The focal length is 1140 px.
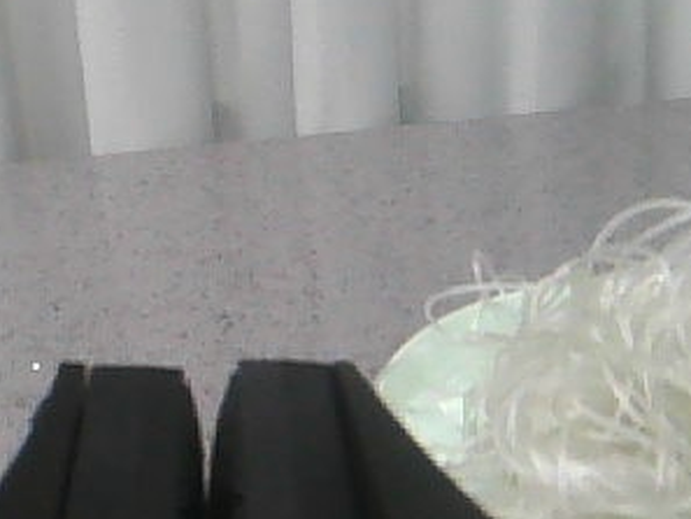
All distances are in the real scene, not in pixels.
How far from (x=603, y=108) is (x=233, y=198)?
9.78 inches

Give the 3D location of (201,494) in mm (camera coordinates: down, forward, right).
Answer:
(20, 99, -12)

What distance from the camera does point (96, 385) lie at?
10.8 centimetres

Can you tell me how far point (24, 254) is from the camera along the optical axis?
57.3 cm

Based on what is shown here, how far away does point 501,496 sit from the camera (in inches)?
11.99

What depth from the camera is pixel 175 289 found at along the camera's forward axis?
0.521m

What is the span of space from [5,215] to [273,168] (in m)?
0.157

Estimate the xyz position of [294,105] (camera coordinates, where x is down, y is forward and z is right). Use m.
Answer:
(-0.098, 0.726, -0.032)

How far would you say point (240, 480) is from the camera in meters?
0.098

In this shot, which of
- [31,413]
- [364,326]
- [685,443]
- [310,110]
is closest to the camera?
[685,443]

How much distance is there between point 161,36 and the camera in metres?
0.702

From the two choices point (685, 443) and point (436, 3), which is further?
point (436, 3)

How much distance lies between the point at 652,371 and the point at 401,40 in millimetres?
458

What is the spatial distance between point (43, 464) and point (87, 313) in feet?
1.386

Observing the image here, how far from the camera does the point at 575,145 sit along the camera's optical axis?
66.7 centimetres

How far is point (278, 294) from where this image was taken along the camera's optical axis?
512 mm

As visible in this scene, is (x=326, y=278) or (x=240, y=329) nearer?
(x=240, y=329)

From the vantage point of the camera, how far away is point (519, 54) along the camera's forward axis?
723 millimetres

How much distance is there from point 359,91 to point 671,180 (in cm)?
20.4

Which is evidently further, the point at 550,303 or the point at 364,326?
the point at 364,326

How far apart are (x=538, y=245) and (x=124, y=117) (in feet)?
0.972

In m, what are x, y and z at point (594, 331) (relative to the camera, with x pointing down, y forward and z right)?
(0.019, 0.325, 0.067)

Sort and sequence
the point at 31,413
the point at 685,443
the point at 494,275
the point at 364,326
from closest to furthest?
the point at 685,443, the point at 31,413, the point at 364,326, the point at 494,275
